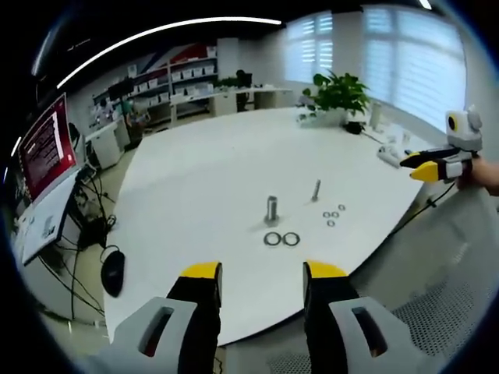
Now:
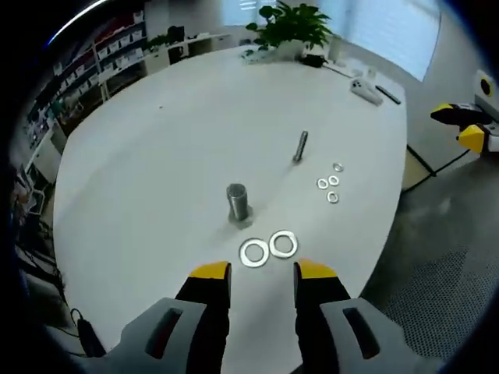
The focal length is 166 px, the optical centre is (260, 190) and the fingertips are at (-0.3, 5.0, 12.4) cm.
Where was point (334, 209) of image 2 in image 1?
[330, 230]
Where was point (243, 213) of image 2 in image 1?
[273, 215]
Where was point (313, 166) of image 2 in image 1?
[324, 204]
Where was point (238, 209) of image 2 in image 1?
[271, 211]
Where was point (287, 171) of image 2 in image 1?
[306, 203]
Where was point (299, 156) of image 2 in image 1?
[315, 196]
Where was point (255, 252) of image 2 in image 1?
[273, 239]
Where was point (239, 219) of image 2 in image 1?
[270, 219]
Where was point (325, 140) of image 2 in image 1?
[339, 190]
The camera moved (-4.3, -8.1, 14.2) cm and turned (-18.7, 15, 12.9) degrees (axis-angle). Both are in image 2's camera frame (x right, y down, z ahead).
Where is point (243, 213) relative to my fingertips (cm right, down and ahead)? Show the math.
In image 1: (273, 215)
Lens distortion: small
Corrected for the turn = (273, 215) rotated by (18.7, -15, -12.9) degrees = (228, 162)
Shift in y = 162 - 213 = -51 px
Pixels from centre = 162 - 190 = -28 px
Depth = (focal length · move down - pixels from centre · move ahead) / shift = (166 · (-8.1) - (-28) · 14.2) / (-51) = (-1344.6 - (-397.6)) / (-51) = -947 / (-51) = 18.6 cm
Right of the camera = (x - centre x) · depth / focal length = (243 - 260) · 18.6 / 166 = -1.9 cm
Down from the camera = (y - centre y) · depth / focal length = (213 - 190) · 18.6 / 166 = 2.6 cm
Offset = (right, down, depth) - fingertips = (-1.9, 2.6, 18.6) - (-0.3, 5.0, 12.4) = (-1.6, -2.4, 6.2) cm
Is that point where the fingertips would close? no
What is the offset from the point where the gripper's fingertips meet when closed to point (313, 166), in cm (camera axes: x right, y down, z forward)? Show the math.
In image 1: (324, 204)
Lens distortion: too large to triangulate
Estimated depth ≈ 26.0 cm
Right of the camera ≈ 8.7 cm
Down from the camera ≈ -3.9 cm
Offset = (right, down, depth) - fingertips = (8.7, -3.9, 26.0) - (-0.3, 5.0, 12.4) = (9.0, -8.9, 13.6) cm
Is that point where the fingertips would close? no
